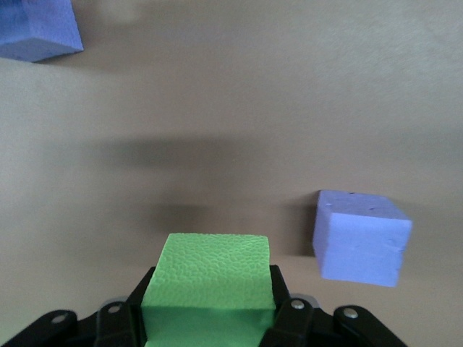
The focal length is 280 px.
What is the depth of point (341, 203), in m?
0.236
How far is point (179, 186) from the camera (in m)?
0.289
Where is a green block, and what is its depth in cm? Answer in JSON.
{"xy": [207, 298], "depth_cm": 11.4}
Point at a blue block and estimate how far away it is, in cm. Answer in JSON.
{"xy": [362, 231], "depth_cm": 21.5}
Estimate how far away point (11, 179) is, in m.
0.316
